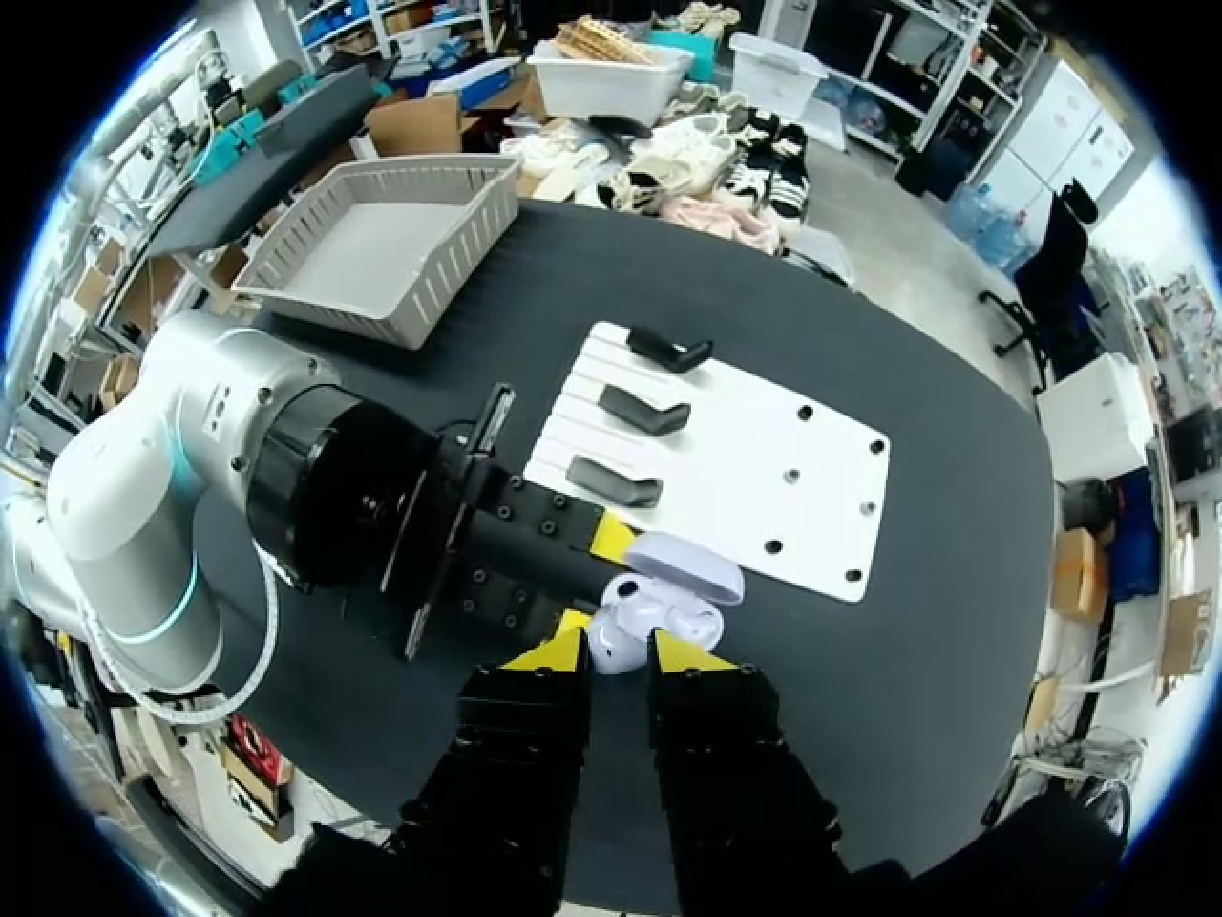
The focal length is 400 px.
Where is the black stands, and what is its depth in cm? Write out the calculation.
Location: (642, 405)
Endpoints: (596, 401), (685, 424)
Apparent size = sqrt((685 - 596)^2 + (424 - 401)^2) = 92 px
Real size: about 6.8 cm
Depth = focal length * real size / apparent size = 400 * 6.8 / 92 = 29.6 cm
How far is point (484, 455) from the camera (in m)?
0.17
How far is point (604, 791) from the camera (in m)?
0.25
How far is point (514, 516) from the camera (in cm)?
16.8
